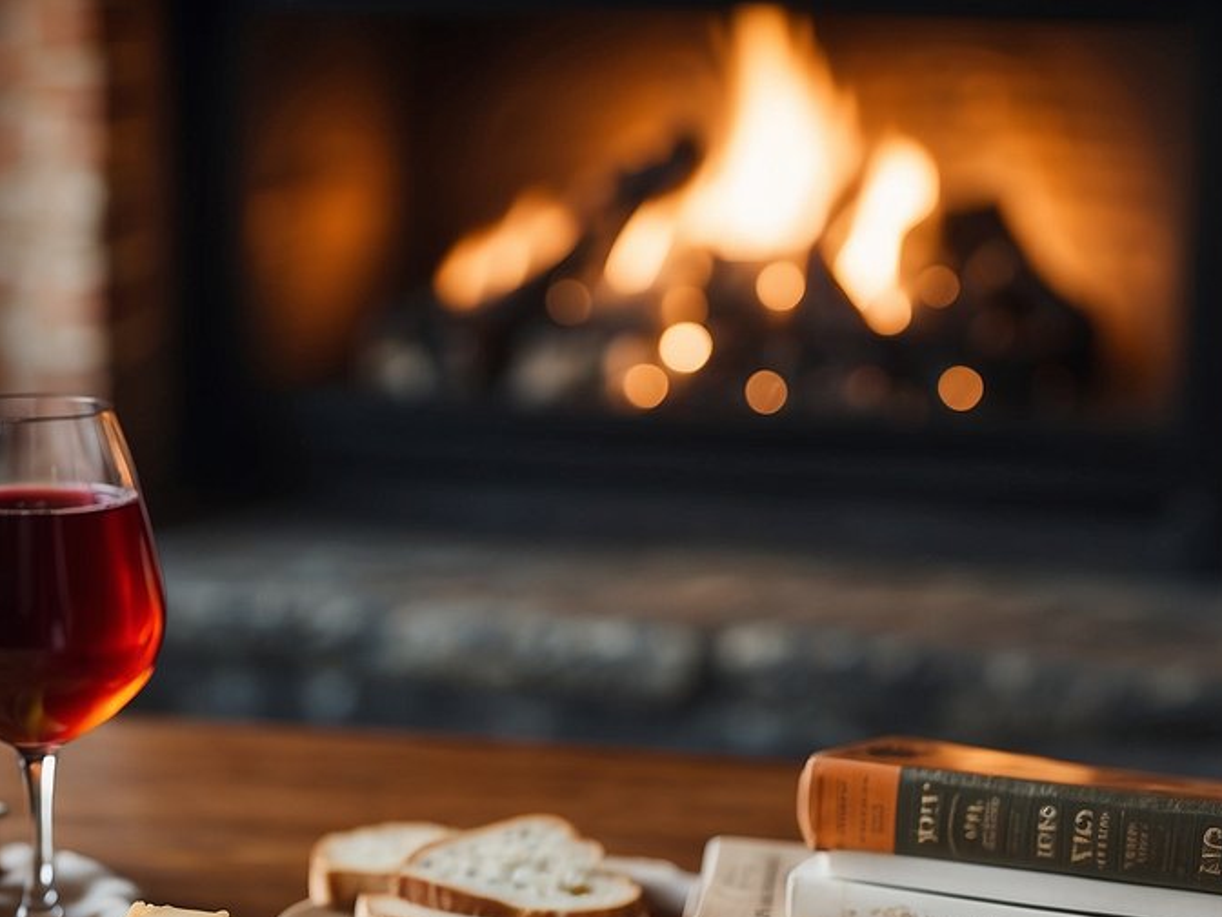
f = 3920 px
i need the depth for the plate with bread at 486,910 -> Approx. 1.28 m
